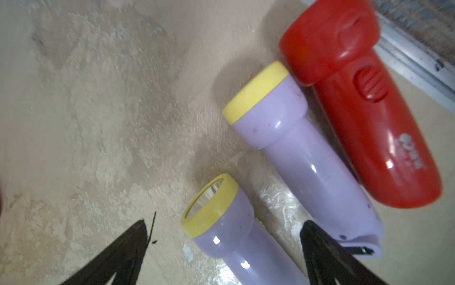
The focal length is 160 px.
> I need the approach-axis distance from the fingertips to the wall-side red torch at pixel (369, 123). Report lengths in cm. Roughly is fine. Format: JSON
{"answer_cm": 2}
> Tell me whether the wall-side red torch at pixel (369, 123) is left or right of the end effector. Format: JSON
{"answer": "right"}
